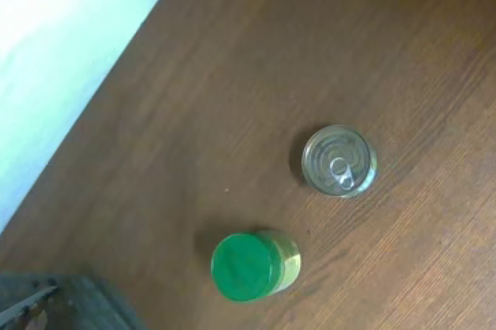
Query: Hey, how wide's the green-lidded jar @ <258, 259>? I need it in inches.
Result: ~2.4 in.
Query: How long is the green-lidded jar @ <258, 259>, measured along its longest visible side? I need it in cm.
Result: ~9.5 cm.
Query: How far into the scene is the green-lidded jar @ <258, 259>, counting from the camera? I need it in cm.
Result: ~42.2 cm.
